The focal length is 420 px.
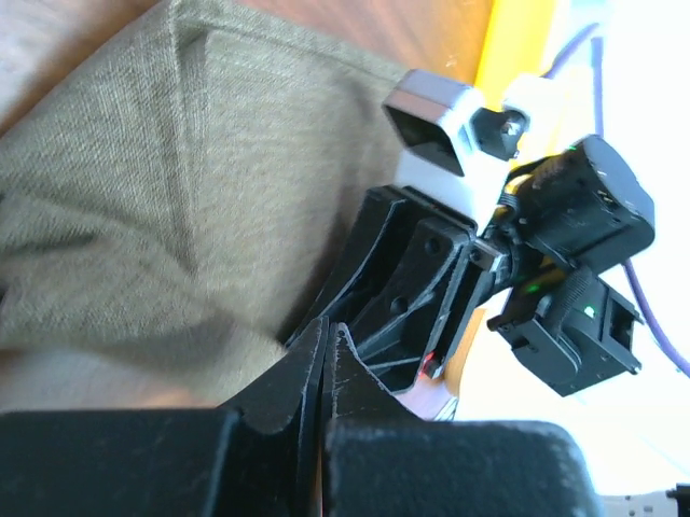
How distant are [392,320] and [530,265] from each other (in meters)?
0.131

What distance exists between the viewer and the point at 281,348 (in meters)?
0.226

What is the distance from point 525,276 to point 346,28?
193mm

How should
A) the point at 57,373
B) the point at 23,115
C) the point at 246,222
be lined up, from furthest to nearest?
the point at 246,222
the point at 57,373
the point at 23,115

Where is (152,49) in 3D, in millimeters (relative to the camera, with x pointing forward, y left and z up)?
(129, 62, 66)

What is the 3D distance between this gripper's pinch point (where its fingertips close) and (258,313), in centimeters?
7.1

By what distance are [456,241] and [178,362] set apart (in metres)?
0.131

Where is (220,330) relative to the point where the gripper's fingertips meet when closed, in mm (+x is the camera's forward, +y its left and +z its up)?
(31, 48, -5)

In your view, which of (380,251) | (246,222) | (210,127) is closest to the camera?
(210,127)

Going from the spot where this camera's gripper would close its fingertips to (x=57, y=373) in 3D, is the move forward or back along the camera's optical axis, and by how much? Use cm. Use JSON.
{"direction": "back", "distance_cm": 1.9}

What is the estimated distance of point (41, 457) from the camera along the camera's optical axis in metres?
0.031

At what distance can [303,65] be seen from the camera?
7.58 inches

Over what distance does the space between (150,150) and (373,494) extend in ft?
0.450

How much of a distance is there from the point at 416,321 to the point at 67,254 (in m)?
0.159

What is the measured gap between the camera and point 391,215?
0.219m

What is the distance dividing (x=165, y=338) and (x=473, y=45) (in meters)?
0.376

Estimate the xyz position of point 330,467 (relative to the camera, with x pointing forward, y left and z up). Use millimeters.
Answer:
(31, 2, -15)

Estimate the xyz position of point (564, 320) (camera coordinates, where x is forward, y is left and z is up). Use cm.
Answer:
(26.1, -13.3, -3.7)

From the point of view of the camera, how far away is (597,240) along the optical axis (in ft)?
0.811

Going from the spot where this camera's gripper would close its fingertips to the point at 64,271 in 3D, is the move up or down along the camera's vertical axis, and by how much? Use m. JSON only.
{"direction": "up", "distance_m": 0.022}

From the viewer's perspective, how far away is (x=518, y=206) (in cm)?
25.6

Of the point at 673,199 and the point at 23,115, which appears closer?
the point at 23,115

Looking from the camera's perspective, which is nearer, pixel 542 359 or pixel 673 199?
pixel 542 359

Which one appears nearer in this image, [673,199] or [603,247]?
[603,247]

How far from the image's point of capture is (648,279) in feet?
2.240

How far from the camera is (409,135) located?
0.707ft

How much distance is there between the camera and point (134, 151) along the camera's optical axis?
0.132 meters
